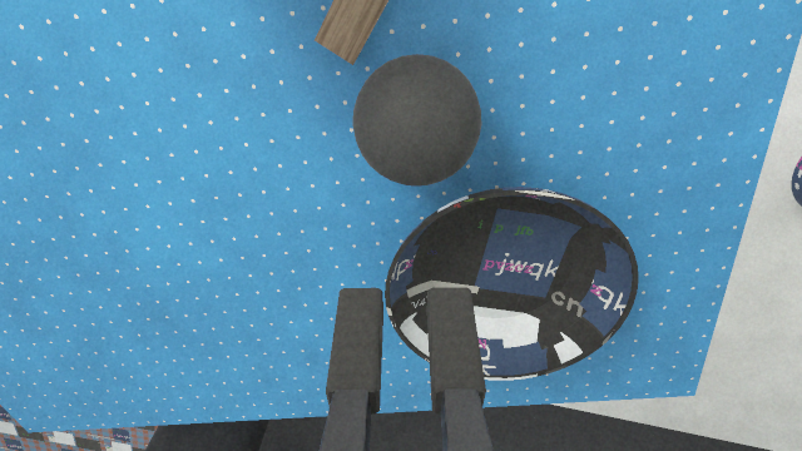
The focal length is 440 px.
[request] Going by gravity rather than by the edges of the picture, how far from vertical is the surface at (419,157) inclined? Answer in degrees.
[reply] 80
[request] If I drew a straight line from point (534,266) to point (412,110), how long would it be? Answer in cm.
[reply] 10.5
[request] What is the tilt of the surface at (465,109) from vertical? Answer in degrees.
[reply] 35
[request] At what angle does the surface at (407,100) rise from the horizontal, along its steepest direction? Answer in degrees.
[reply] 37
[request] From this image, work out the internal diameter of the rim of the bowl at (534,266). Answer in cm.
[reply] 9.8
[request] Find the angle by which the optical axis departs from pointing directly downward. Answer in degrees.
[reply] 33
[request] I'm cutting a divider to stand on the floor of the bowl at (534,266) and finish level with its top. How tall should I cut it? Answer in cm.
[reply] 2.2
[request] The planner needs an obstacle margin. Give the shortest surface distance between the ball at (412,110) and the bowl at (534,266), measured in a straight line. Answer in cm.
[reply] 1.1
